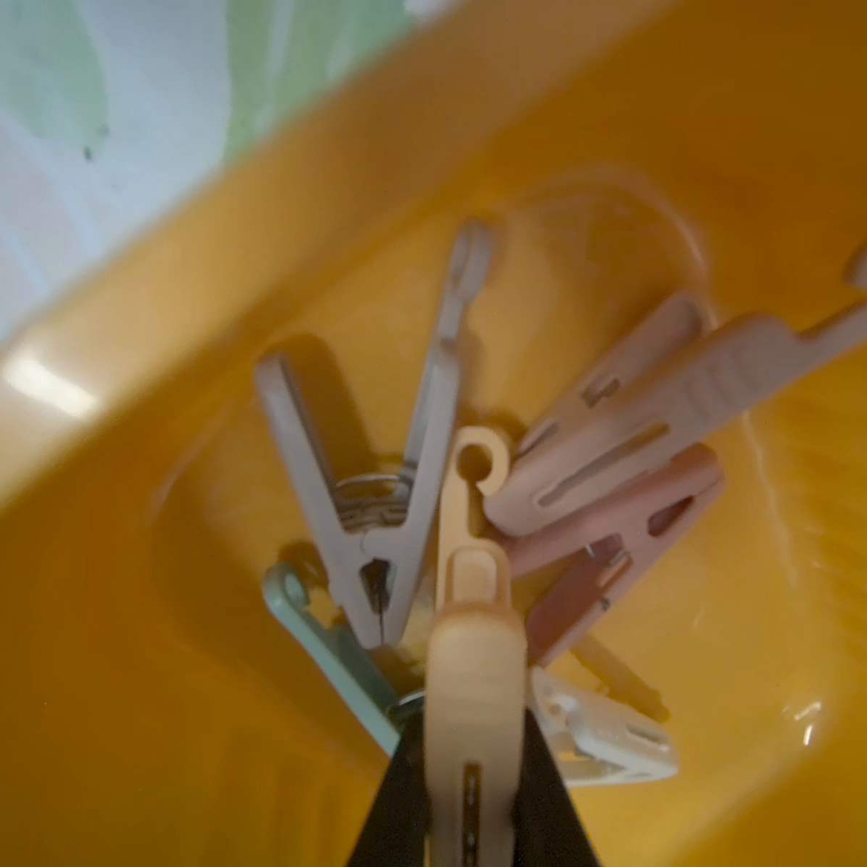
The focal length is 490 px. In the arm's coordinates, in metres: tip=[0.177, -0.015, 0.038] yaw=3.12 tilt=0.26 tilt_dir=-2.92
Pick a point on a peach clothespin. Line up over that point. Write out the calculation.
Peach clothespin: pixel (632, 525)
Spot straight below the gripper: (443, 629)
Error right in the image ~ 0.041 m
Error up in the image ~ 0.028 m
Image right, in the arm's axes = (cos(yaw), sin(yaw)) = (cos(3.12), sin(3.12)) = (-1.000, 0.022)
Image up, in the arm's axes = (-sin(yaw), cos(yaw)) = (-0.022, -1.000)
Move = error right * image right + error up * image up = 0.041 * (-1.000, 0.022) + 0.028 * (-0.022, -1.000) = (-0.042, -0.027) m
New position = tip + move = (0.177, -0.015) + (-0.042, -0.027) = (0.135, -0.042) m
Length of the move = sqrt((-0.042)**2 + (-0.027)**2) = 0.050 m
Lined up to begin with (within 0.02 m)? 0.050 >= 0.02, so no
